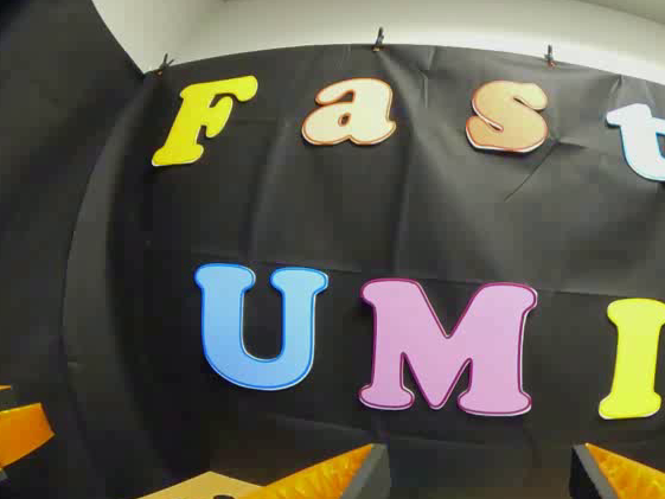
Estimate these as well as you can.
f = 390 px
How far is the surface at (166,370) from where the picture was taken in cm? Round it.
88 cm
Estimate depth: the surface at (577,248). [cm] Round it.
69 cm
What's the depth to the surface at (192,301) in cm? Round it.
89 cm
